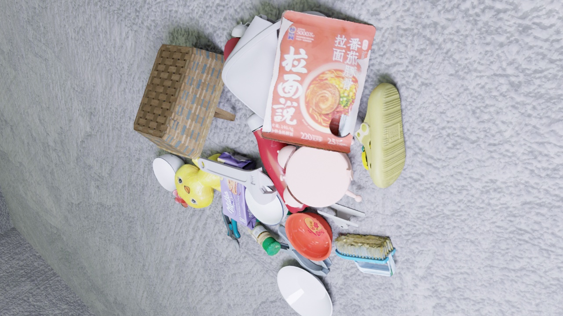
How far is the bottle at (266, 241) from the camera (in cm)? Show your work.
Endpoints: (253, 228), (277, 252)
Physical size ≈ 9.1 cm
Size in the image = √((277 − 253)² + (252 − 228)²) = 34 px
Focal length ≈ 400 px
Distance from the camera = focal length × physical size ÷ size in the image = 400 × 9.1 ÷ 34 = 107.1 cm
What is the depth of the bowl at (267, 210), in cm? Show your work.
Endpoints: (247, 206), (286, 206)
Physical size ≈ 9.4 cm
Size in the image = 286 − 247 = 39 px
Distance from the camera = focal length × physical size ÷ size in the image = 400 × 9.4 ÷ 39 = 96.4 cm
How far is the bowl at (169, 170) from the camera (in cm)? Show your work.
Endpoints: (169, 154), (170, 191)
Physical size ≈ 11.3 cm
Size in the image = √((170 − 169)² + (191 − 154)²) = 37 px
Distance from the camera = focal length × physical size ÷ size in the image = 400 × 11.3 ÷ 37 = 122.2 cm
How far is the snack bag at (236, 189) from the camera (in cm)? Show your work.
Endpoints: (236, 155), (238, 222)
Physical size ≈ 17.4 cm
Size in the image = √((238 − 236)² + (222 − 155)²) = 67 px
Distance from the camera = focal length × physical size ÷ size in the image = 400 × 17.4 ÷ 67 = 103.9 cm
